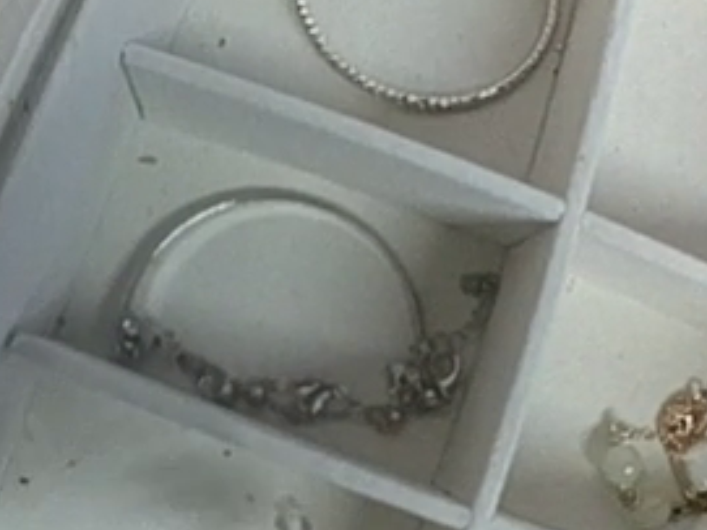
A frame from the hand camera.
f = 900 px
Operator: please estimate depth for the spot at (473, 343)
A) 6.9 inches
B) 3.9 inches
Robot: A)
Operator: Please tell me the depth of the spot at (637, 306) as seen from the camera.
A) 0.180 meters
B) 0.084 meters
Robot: A)
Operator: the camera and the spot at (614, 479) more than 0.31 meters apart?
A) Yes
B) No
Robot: B)
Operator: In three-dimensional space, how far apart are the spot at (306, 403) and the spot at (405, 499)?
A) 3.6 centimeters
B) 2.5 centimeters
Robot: A)
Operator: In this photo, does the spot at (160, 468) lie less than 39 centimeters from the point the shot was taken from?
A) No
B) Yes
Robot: B)
